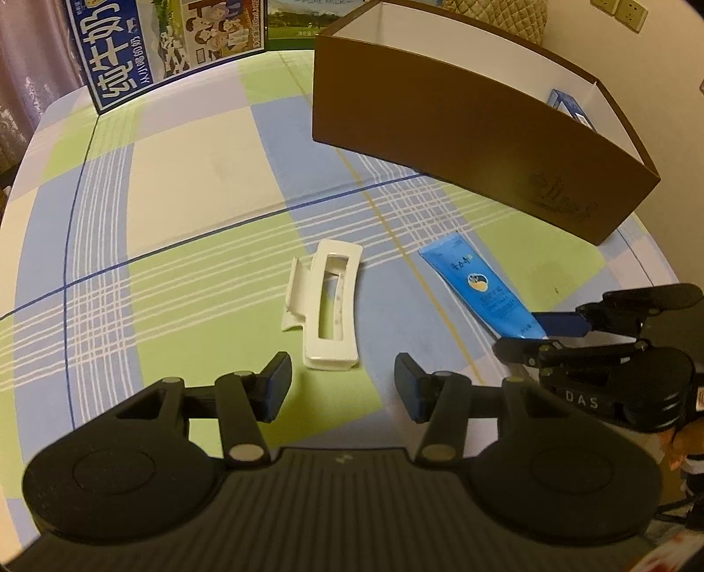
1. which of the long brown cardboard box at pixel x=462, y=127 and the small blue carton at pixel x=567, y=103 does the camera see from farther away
small blue carton
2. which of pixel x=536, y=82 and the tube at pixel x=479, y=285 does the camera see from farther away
pixel x=536, y=82
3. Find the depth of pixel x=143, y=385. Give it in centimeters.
19.0
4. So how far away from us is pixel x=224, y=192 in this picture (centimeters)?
27.8
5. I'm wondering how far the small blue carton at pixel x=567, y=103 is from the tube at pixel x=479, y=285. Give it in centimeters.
33.9
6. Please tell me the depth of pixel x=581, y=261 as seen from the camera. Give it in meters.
0.282
